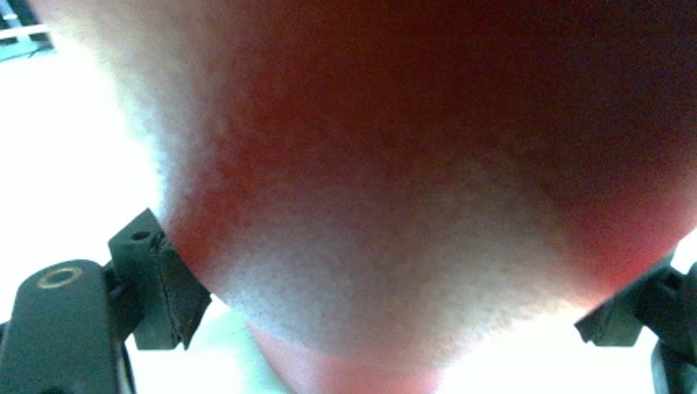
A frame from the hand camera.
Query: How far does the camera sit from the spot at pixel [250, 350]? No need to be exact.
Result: approximately 0.14 m
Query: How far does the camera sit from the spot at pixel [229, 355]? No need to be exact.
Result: approximately 0.14 m
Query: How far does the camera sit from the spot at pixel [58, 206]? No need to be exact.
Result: approximately 0.19 m
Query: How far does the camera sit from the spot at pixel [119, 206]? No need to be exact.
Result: approximately 0.19 m
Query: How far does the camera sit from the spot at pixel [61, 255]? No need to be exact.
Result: approximately 0.17 m
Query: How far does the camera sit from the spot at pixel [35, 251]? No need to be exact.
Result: approximately 0.17 m
